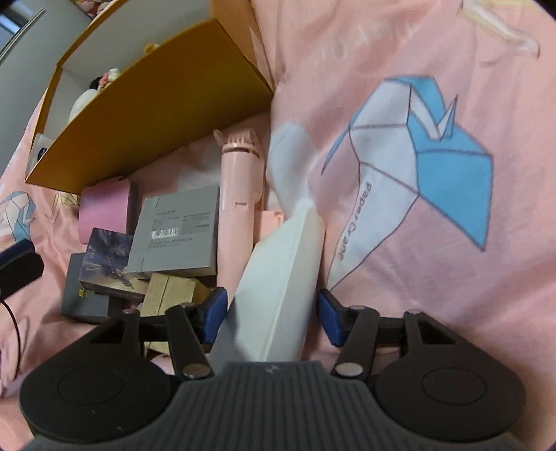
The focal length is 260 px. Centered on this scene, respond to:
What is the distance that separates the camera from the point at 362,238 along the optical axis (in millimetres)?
127

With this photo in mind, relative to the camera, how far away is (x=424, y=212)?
0.293 feet

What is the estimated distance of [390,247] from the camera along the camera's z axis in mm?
106

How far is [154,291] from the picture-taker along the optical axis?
0.188m

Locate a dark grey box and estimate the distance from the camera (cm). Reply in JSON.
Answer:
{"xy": [83, 298], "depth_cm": 20.3}

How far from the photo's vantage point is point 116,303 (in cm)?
21.1

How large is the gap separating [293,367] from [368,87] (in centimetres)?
15.7

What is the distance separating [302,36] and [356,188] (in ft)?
0.523

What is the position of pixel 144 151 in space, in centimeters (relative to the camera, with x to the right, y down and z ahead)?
(-13.2, -8.5, 23.6)

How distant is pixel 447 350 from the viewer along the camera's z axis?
56 mm

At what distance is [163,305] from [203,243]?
0.192ft

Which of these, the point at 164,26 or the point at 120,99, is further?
the point at 164,26

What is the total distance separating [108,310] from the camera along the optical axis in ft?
0.653

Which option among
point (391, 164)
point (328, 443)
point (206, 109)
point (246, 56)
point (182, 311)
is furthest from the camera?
point (206, 109)

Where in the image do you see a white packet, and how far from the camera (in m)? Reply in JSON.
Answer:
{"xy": [281, 278], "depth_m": 0.125}

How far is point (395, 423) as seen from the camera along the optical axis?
0.037 metres

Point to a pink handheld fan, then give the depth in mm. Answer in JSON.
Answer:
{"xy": [240, 180], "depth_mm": 194}

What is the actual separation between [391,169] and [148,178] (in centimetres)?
24.2

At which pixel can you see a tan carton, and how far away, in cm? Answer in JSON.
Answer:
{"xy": [170, 291], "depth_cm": 18.7}

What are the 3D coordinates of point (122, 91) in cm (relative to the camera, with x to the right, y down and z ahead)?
(-11.2, -10.7, 15.0)

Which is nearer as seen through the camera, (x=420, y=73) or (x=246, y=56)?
(x=420, y=73)
